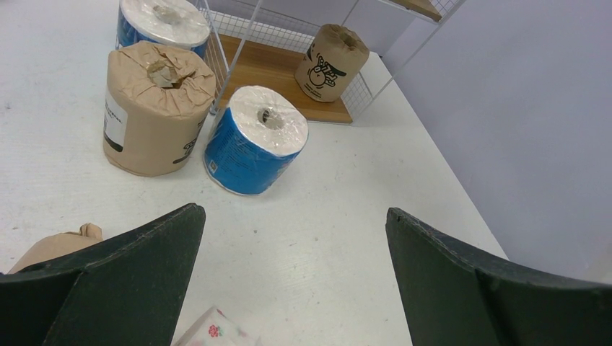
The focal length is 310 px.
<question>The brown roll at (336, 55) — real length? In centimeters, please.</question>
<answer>14.4 cm</answer>
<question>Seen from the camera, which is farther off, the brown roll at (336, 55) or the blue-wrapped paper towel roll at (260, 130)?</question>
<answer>the brown roll</answer>
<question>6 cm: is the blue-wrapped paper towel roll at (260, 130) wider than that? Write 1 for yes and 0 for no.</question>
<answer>1</answer>
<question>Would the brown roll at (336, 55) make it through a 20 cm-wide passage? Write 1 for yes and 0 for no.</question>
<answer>1</answer>
